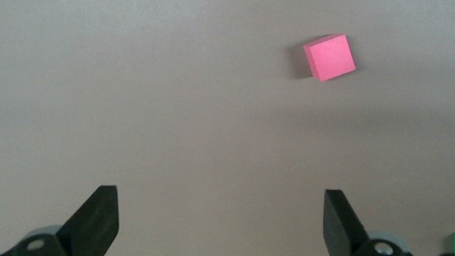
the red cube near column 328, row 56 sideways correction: Right 14.4 centimetres.
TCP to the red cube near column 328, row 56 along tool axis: 39.7 centimetres.
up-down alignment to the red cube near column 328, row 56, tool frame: Up 5.9 centimetres.
